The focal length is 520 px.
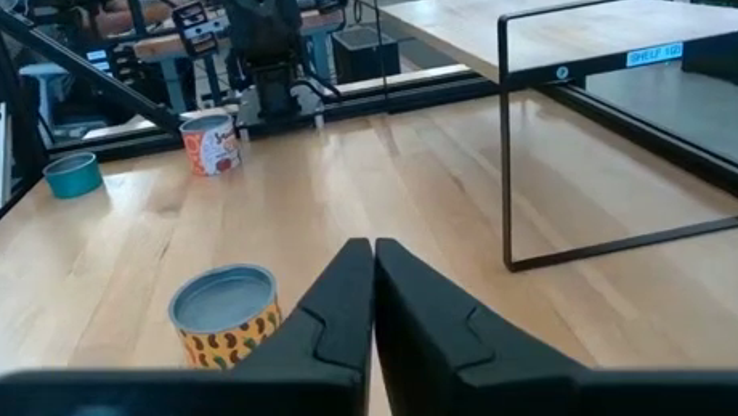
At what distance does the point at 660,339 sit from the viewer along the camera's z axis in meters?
0.31

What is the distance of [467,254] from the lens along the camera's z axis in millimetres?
412

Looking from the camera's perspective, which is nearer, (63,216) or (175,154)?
(63,216)

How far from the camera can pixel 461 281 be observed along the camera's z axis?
0.38 m

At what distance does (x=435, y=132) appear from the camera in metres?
0.65

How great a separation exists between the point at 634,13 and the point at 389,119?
13.81 inches

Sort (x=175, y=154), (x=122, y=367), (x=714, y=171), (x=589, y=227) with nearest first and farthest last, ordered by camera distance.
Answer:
1. (x=122, y=367)
2. (x=589, y=227)
3. (x=714, y=171)
4. (x=175, y=154)

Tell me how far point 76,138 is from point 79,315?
0.47 meters

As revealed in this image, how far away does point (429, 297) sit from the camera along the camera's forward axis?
80mm

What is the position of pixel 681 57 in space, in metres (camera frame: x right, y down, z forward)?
(0.194, -0.095, 0.333)

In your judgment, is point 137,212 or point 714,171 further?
point 137,212

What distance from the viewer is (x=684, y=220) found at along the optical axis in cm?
41.6

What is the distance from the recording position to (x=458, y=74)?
2.609ft

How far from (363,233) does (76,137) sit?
57.4 cm

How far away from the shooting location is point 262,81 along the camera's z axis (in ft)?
2.32

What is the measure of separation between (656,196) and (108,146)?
67.7 cm

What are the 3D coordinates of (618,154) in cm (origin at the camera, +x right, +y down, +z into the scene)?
(24.5, -5.3, 52.9)

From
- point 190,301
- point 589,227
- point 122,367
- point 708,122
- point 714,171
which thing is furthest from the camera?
point 708,122

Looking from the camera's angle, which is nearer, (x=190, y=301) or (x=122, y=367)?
(x=190, y=301)

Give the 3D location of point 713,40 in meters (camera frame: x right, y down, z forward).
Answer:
(0.213, -0.104, 0.332)

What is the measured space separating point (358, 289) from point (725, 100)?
3.52 meters

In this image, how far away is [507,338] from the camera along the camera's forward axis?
0.224 feet

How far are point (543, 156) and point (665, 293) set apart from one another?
228mm
